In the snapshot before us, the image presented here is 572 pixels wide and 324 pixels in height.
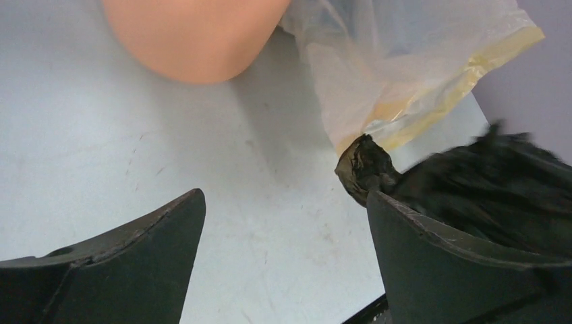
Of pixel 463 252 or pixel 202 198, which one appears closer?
pixel 463 252

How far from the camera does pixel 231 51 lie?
13.41 inches

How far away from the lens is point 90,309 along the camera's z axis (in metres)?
0.065

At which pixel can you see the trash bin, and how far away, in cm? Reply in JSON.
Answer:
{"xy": [189, 40], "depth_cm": 30.6}

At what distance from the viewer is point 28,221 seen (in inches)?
10.96

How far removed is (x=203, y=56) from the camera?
0.332 metres

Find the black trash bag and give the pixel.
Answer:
[492, 175]

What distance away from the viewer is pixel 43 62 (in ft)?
1.079

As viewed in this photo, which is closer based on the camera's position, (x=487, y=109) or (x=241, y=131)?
(x=241, y=131)

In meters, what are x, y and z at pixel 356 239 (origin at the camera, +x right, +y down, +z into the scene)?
(0.102, 0.112, 0.427)

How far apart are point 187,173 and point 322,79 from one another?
0.886 ft

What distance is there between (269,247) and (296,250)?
38 mm

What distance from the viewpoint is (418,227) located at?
0.094 metres

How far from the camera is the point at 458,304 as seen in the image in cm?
7.1

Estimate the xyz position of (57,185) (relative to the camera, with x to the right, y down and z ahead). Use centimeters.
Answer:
(-23.8, 2.4, 29.7)

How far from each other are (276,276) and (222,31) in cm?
28.9

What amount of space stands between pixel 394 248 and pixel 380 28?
0.428 m

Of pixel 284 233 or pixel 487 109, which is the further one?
pixel 487 109

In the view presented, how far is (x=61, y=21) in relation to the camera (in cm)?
35.1
